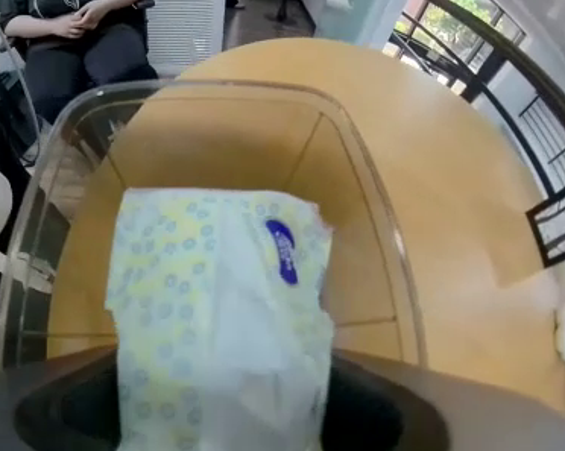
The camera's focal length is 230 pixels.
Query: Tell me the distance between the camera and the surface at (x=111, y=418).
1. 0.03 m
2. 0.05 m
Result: 2.
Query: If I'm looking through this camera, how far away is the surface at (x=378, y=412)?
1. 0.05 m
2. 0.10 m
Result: 1.
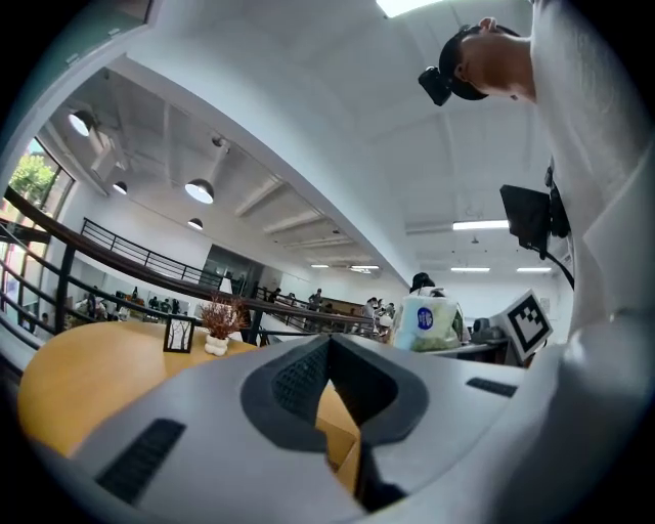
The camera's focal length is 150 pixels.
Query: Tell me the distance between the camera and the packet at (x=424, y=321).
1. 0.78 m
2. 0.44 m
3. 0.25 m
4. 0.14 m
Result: 4.
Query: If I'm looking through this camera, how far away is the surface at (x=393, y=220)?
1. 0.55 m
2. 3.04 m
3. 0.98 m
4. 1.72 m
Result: 2.
